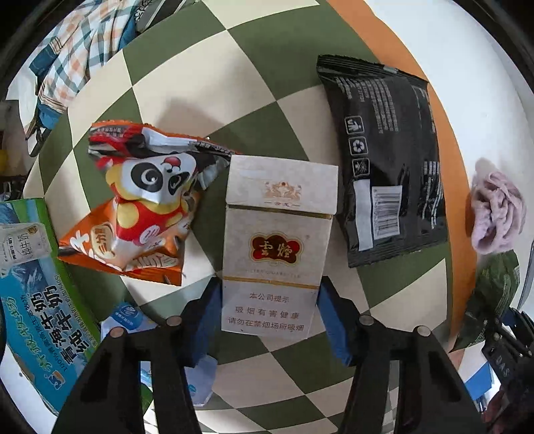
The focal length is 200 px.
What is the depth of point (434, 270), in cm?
11.1
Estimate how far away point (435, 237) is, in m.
0.097
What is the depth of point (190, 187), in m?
0.092
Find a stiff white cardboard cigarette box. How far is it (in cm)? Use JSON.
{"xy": [278, 240], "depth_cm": 10.1}
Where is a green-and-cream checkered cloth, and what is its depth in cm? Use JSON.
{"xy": [253, 67], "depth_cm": 9.1}
